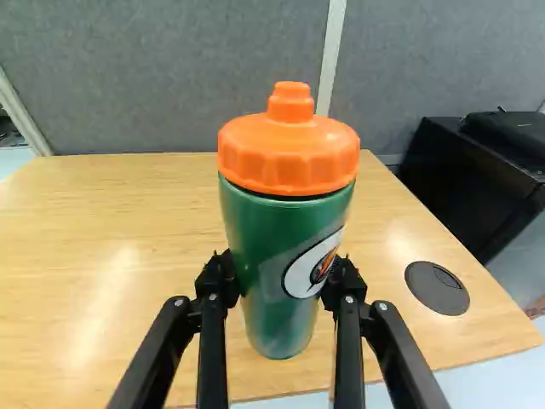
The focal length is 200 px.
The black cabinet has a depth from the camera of 48.6 centimeters.
